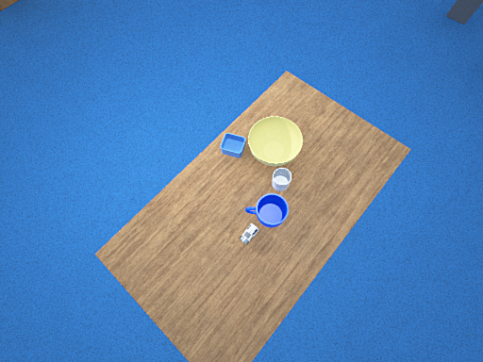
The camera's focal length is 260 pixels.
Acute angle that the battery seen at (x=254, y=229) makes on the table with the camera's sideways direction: 50 degrees
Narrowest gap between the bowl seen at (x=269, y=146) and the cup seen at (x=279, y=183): 1 cm
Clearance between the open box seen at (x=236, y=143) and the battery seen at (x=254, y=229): 25 cm
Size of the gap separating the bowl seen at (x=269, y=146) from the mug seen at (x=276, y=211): 10 cm
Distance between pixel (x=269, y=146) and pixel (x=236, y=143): 12 cm
